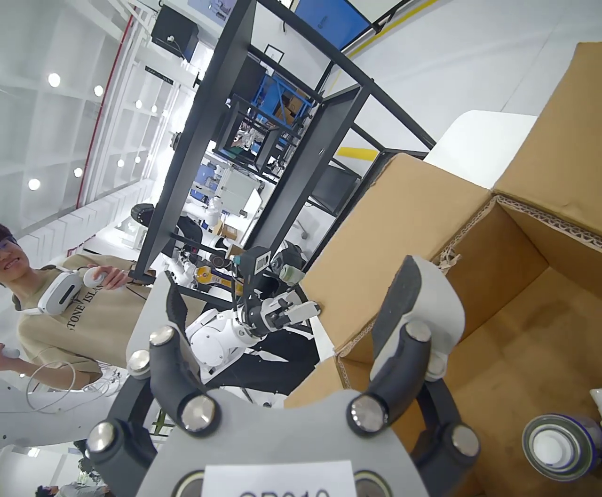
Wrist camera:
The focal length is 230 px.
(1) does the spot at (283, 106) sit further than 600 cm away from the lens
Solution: No.
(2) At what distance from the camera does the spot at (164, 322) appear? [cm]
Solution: The spot at (164, 322) sits about 8.5 cm away.
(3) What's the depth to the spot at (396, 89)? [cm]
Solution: Around 180.4 cm.
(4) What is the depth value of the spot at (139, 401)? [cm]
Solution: About 7.2 cm from the camera.
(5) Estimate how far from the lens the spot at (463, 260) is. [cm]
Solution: About 22.0 cm.
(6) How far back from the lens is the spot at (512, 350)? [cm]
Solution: 25.1 cm from the camera.
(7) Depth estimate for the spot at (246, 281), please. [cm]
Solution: I'd estimate 38.8 cm.
